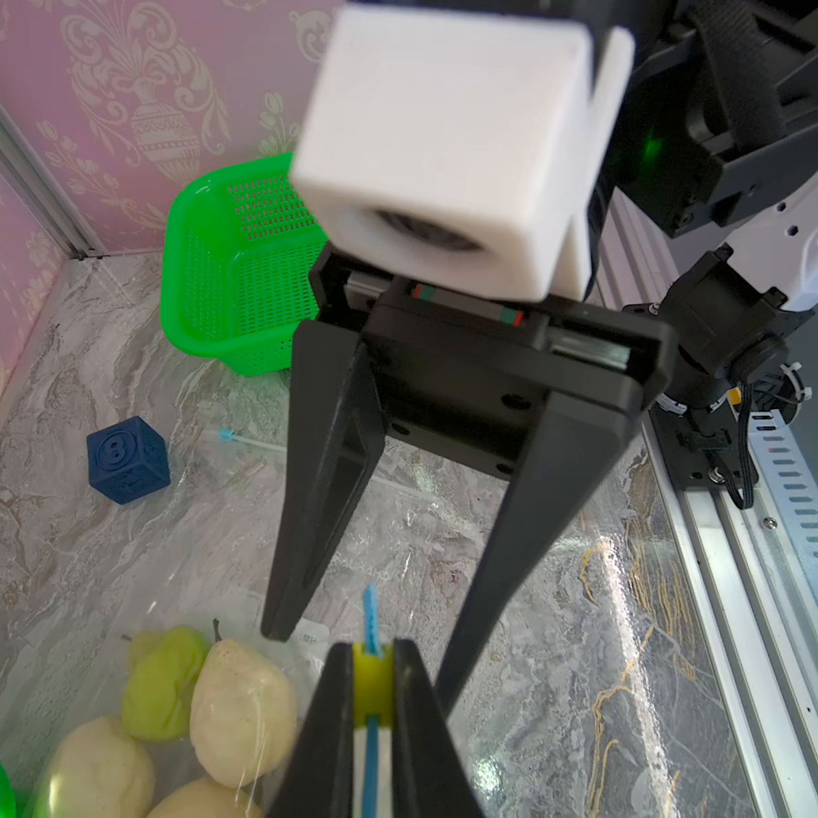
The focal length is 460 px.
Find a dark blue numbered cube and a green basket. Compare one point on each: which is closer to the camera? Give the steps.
Dark blue numbered cube: pixel (127, 450), depth ≈ 44.4 cm
Green basket: pixel (245, 236), depth ≈ 61.3 cm
Compare the depths: 44.4 < 61.3
Closer: dark blue numbered cube
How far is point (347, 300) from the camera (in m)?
0.145
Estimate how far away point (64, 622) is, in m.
0.422
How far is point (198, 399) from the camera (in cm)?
52.6
